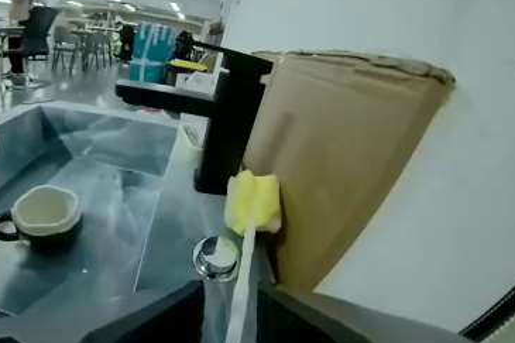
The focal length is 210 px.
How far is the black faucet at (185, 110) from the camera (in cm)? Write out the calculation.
True size ~ 15.1 cm
Edges: (116, 88), (250, 131)
Size in the image = sqrt((250 - 116)**2 + (131 - 88)**2) = 141 px
Depth = focal length * true size / size in the image = 210 * 15.1 / 141 = 22.5 cm
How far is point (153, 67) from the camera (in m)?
2.361
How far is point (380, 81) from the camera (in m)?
0.129
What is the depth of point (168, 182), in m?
0.272
